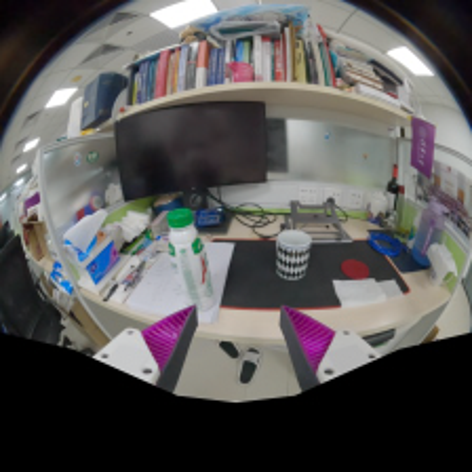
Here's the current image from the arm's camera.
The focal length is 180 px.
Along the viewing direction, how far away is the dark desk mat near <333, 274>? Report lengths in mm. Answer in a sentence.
The range from the camera to the dark desk mat near <333, 274> is 411 mm.
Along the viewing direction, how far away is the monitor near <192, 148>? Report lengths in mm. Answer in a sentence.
The range from the camera to the monitor near <192, 148> is 583 mm.
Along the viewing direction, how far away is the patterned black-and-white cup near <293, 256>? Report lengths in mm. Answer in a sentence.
The range from the camera to the patterned black-and-white cup near <293, 256> is 385 mm.
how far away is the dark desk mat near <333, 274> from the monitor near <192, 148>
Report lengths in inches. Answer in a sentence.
From the monitor near <192, 148> to the dark desk mat near <333, 274> it is 23.3 in.
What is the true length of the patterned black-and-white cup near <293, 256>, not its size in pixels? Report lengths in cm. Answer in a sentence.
The estimated length of the patterned black-and-white cup near <293, 256> is 11.6 cm.
